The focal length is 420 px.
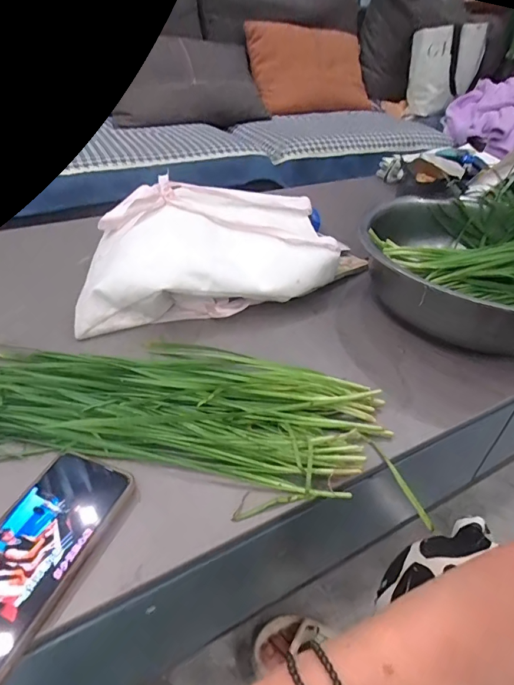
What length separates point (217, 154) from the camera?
3.856ft

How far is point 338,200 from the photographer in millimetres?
1048

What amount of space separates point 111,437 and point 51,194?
31.26 inches

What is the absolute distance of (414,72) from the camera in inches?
68.97

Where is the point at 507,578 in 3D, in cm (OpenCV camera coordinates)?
(13.8, 13.0, 23.0)

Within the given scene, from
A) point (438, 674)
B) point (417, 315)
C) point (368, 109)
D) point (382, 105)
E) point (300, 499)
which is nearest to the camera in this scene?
point (438, 674)

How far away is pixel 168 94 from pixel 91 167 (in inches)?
22.80

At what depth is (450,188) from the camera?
668 mm

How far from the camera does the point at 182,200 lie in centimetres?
68.0

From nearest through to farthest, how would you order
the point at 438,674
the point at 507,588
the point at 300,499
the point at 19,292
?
the point at 438,674, the point at 507,588, the point at 300,499, the point at 19,292

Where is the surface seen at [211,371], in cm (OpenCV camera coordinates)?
(-5.1, 3.2, 46.1)

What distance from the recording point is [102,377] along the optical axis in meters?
0.45

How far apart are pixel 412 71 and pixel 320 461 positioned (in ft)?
6.44

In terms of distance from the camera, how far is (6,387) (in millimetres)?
435

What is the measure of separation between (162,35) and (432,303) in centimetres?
135.7

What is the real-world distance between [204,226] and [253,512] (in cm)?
44.7

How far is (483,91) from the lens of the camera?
5.572 ft

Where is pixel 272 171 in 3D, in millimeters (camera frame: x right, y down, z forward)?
(44, -502, 1221)

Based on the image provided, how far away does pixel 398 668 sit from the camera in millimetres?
194

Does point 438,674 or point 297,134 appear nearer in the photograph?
point 438,674

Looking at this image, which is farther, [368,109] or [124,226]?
[368,109]

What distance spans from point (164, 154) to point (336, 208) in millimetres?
496

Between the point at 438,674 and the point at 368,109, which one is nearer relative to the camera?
the point at 438,674
